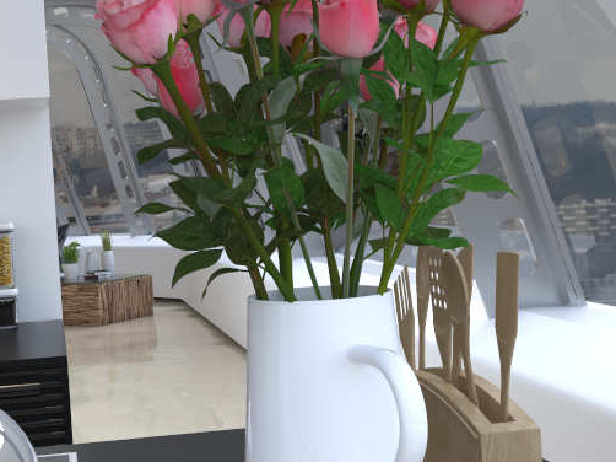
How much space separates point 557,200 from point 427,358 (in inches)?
28.8

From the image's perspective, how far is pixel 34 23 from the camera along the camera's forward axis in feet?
9.82

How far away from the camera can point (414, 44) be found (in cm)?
82

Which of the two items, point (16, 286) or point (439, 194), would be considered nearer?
point (439, 194)

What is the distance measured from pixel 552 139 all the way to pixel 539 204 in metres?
0.32

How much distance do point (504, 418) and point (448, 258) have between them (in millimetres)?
172

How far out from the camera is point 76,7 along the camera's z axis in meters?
11.2

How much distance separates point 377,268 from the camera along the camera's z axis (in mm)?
6149

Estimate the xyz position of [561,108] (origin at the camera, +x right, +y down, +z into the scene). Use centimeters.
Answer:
(81, -39, 360)

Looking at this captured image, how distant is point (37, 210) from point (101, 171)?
397 inches

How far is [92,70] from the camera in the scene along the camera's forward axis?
12.6 m

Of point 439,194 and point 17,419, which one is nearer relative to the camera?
point 439,194

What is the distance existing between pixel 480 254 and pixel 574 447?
44.8 inches

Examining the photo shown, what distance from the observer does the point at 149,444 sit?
163 centimetres

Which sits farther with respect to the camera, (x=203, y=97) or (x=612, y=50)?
(x=612, y=50)

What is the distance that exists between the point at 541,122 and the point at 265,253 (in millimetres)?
3069

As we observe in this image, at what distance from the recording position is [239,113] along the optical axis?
82 centimetres

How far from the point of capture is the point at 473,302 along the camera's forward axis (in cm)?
434

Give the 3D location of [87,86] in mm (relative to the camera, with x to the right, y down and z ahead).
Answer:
(-2543, -1669, 12390)

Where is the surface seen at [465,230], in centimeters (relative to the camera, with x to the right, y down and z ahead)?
(56, 0, 397)

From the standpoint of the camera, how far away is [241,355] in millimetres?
7988

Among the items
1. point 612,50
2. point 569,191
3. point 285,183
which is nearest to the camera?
point 285,183

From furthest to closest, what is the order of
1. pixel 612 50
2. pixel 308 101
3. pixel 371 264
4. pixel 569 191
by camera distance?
pixel 371 264, pixel 569 191, pixel 612 50, pixel 308 101
